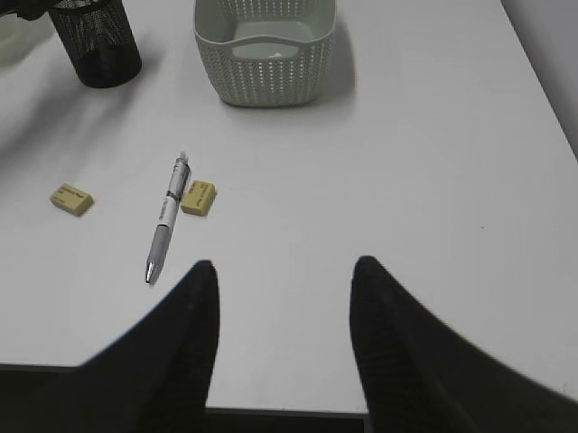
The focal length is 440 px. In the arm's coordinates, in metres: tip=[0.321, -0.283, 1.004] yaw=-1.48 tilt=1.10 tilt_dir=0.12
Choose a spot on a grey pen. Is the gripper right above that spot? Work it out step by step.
Grey pen: pixel (181, 171)
Going straight down, the gripper lands: below the picture
Offset right in the picture ≈ -0.107 m
Offset up in the picture ≈ 0.236 m
Picture right, in the arm's axes = (cos(yaw), sin(yaw)) = (cos(-1.48), sin(-1.48)) = (0.091, -0.996)
Picture up, in the arm's axes = (-sin(yaw), cos(yaw)) = (0.996, 0.091)
Move = offset right * picture right + offset up * picture up = -0.107 * (0.091, -0.996) + 0.236 * (0.996, 0.091) = (0.225, 0.128) m
New position = tip + move = (0.321, -0.283) + (0.225, 0.128) = (0.546, -0.155) m
Length of the move = sqrt(0.225^2 + 0.128^2) = 0.259 m
Lined up (within 0.02 m)? 0.259 >= 0.02, so no
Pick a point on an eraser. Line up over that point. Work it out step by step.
Eraser: pixel (73, 200)
Going straight down, the gripper lands: below the picture
Offset right in the picture ≈ -0.200 m
Offset up in the picture ≈ 0.202 m
Picture right, in the arm's axes = (cos(yaw), sin(yaw)) = (cos(-1.48), sin(-1.48)) = (0.091, -0.996)
Picture up, in the arm's axes = (-sin(yaw), cos(yaw)) = (0.996, 0.091)
Move = offset right * picture right + offset up * picture up = -0.200 * (0.091, -0.996) + 0.202 * (0.996, 0.091) = (0.183, 0.218) m
New position = tip + move = (0.321, -0.283) + (0.183, 0.218) = (0.504, -0.065) m
Length of the move = sqrt(0.183^2 + 0.218^2) = 0.285 m
Already lined up (within 0.02 m)? 0.285 >= 0.02, so no
